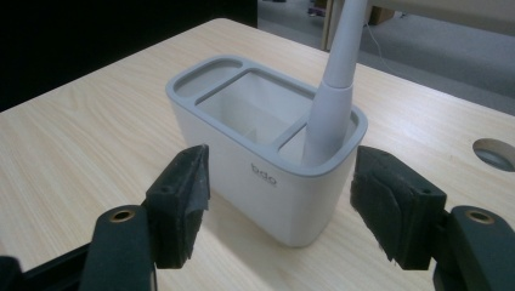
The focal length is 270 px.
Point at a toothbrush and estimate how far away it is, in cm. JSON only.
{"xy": [329, 114], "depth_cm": 14.6}
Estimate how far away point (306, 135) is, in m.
0.170
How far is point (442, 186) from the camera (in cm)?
26.8
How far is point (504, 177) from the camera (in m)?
0.272
